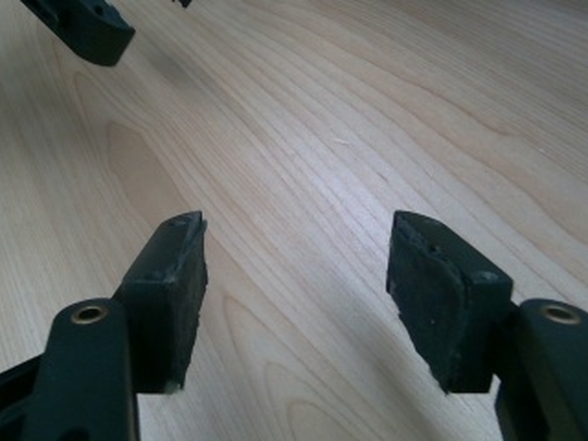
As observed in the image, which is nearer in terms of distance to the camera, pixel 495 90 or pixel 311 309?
pixel 311 309

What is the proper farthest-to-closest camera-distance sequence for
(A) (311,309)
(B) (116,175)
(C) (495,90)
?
(B) (116,175) → (C) (495,90) → (A) (311,309)

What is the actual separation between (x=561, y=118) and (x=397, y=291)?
0.388 feet

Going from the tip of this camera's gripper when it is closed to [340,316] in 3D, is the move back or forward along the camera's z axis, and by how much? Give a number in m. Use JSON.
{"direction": "forward", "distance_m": 0.033}

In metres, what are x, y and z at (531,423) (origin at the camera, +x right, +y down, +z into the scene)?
(0.037, 0.032, 0.065)

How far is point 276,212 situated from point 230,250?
0.083 feet

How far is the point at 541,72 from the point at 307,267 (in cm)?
12.9

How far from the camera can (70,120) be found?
0.733 ft

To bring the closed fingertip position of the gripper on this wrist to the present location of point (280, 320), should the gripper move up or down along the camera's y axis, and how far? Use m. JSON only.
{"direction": "down", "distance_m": 0.031}

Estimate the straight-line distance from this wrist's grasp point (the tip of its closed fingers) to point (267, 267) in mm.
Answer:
50

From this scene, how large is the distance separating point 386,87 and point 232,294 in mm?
118

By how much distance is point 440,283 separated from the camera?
0.260ft

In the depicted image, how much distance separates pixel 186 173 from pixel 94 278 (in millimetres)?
64

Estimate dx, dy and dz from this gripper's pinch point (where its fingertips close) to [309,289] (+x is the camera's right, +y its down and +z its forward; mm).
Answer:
(5, 20, 39)

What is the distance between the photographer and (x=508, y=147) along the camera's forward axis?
163mm

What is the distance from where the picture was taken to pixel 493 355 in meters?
0.074

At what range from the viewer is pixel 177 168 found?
19.1 cm

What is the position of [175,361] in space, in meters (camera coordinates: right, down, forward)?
(-0.021, 0.025, 0.070)

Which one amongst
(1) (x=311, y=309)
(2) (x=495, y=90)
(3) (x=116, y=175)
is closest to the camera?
(1) (x=311, y=309)

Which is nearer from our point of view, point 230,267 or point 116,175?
point 230,267

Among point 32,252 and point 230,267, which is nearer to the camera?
point 230,267

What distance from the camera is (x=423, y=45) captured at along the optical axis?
0.196 meters

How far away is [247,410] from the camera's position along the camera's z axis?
0.137m

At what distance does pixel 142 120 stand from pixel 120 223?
6.2 centimetres

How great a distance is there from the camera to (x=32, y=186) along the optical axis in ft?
0.677

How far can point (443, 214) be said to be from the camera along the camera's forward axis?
156mm

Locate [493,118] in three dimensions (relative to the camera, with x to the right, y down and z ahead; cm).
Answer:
(8.2, -4.2, 17.0)
